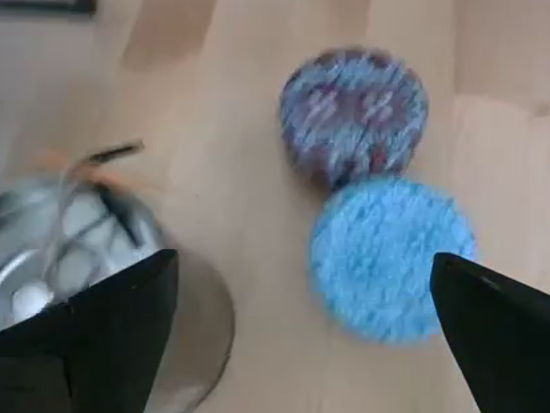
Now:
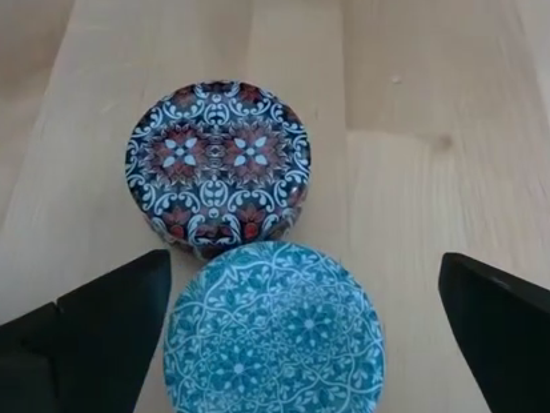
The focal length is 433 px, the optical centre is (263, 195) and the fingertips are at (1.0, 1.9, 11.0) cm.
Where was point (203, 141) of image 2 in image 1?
[342, 95]
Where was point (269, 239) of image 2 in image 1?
[390, 172]
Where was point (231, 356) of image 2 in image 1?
[360, 256]
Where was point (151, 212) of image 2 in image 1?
[300, 146]
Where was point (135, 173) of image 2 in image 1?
[289, 116]
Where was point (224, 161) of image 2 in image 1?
[359, 111]
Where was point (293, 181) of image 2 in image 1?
[413, 129]
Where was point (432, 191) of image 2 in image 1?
[528, 148]
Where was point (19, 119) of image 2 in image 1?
[184, 76]
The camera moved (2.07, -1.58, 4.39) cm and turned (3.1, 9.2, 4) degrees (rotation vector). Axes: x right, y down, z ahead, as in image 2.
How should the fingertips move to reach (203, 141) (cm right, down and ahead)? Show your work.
In image 1: (342, 95)
Lens distortion: small
With the camera's turn undone = (342, 95) rotated by (-3.1, -9.2, -4) degrees = (265, 118)
Parallax in x = 265 - 203 = 62 px
Pixels from centre = 265 - 263 = 2 px
Depth = (focal length * move right - pixels from centre * move ahead) / parallax = (433 * 2.07 - 2 * 4.39) / 62 = (896.31 - 8.78) / 62 = 887.53 / 62 = 14.3 cm
Right of the camera = (x - centre x) * depth / focal length = (203 - 263) * 14.3 / 433 = -2.0 cm
Down from the camera = (y - centre y) * depth / focal length = (141 - 195) * 14.3 / 433 = -1.8 cm
From the fingertips = (right, down, depth) - fingertips = (-2.0, -1.8, 14.3) - (1.0, 1.9, 11.0) = (-3.0, -3.7, 3.3) cm
Would the fingertips close on that exact spot? no
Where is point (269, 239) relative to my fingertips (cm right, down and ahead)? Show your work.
In image 1: (390, 172)
Lens distortion: small
With the camera's turn undone = (390, 172) rotated by (-3.1, -9.2, -4) degrees = (316, 190)
Parallax in y = 190 - 239 = -49 px
Pixels from centre = 190 - 195 = -5 px
Depth = (focal length * move down - pixels from centre * move ahead) / parallax = (433 * (-1.58) - (-5) * 4.39) / (-49) = (-684.14 - (-21.95)) / (-49) = -662.19 / (-49) = 13.5 cm
Right of the camera = (x - centre x) * depth / focal length = (269 - 263) * 13.5 / 433 = 0.2 cm
Down from the camera = (y - centre y) * depth / focal length = (239 - 195) * 13.5 / 433 = 1.4 cm
From the fingertips = (right, down, depth) - fingertips = (0.2, 1.4, 13.5) - (1.0, 1.9, 11.0) = (-0.8, -0.5, 2.5) cm
Would the fingertips close on that exact spot? no
